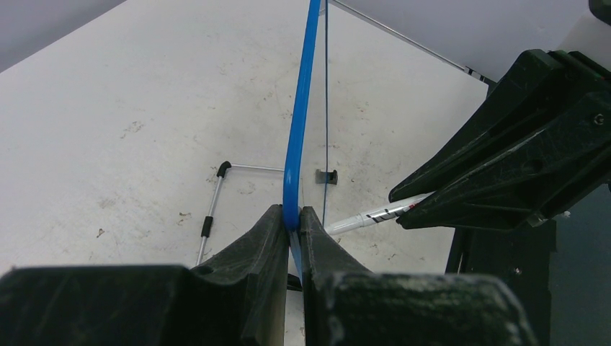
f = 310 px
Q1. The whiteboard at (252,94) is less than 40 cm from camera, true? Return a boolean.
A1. false

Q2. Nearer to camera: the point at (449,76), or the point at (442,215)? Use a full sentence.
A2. In the depth comparison of the point at (449,76) and the point at (442,215), the closer one is the point at (442,215).

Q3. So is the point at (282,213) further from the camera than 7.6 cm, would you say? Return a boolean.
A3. true

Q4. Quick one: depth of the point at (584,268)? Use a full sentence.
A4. The distance between the camera and the point at (584,268) comes out to 49 cm.

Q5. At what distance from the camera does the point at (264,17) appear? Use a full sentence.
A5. The estimated depth of the point at (264,17) from the camera is 63 cm.

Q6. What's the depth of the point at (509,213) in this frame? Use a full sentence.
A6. The distance from the camera to the point at (509,213) is 20 cm.

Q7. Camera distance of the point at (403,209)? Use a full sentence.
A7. In camera coordinates, the point at (403,209) has a depth of 20 cm.

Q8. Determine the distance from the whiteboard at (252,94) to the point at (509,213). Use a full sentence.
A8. The distance separating the whiteboard at (252,94) and the point at (509,213) is roughly 43 cm.

